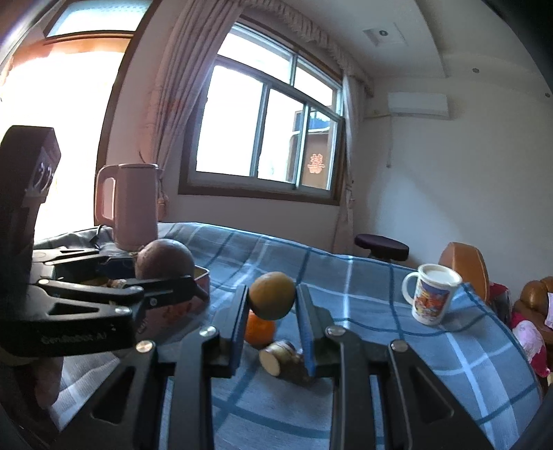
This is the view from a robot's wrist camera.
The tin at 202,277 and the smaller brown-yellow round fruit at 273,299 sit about 9.2 in from each other.
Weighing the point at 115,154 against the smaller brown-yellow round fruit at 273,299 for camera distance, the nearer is the smaller brown-yellow round fruit at 273,299.
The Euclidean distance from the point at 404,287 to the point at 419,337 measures 5.2 in.
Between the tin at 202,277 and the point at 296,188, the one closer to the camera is the tin at 202,277.
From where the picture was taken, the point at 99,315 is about 2.4 in away.
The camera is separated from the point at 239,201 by 61.1 in.
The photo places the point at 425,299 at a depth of 11.7 in.
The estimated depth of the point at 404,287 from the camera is 14.6 in.
